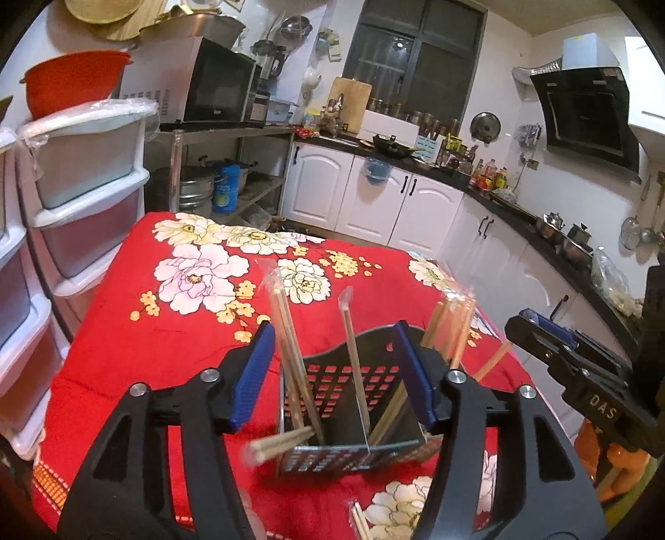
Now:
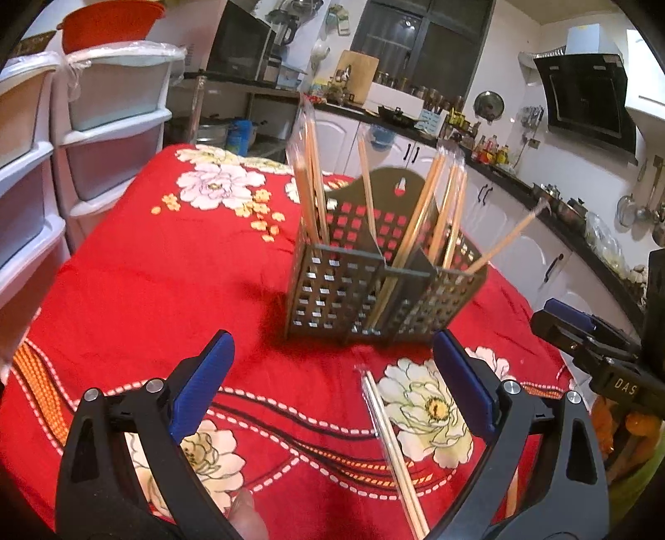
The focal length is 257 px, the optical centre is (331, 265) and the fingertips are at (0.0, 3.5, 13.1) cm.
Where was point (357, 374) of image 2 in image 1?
[345, 508]
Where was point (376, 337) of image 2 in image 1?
[365, 469]
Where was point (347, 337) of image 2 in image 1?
[336, 474]
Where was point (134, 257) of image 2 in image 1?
[117, 379]
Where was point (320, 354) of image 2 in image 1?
[310, 490]
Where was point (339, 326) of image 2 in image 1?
[327, 470]
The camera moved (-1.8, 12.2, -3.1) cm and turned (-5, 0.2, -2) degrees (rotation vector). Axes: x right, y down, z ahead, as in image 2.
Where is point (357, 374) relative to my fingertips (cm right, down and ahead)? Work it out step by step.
Same point in image 1: (345, 508)
Lens distortion: too large to triangulate
Depth ≈ 22.0 cm
Right of the camera ≈ 2.3 cm
Down from the camera ≈ 10.1 cm
Offset = (right, down, depth) − fingertips = (2.3, 10.1, 22.0) − (0.0, 3.5, 13.1) = (2.3, 6.6, 8.9) cm
Between the fingers? no
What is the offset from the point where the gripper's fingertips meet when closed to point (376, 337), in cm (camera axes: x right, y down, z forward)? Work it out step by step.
Same point in image 1: (365, 469)
Lens distortion: too large to triangulate
Depth ≈ 25.1 cm
Right of the camera ≈ 4.6 cm
Down from the camera ≈ 7.3 cm
Offset = (right, down, depth) − fingertips = (4.6, 7.3, 25.1) − (0.0, 3.5, 13.1) = (4.6, 3.8, 12.0) cm
Between the fingers? no
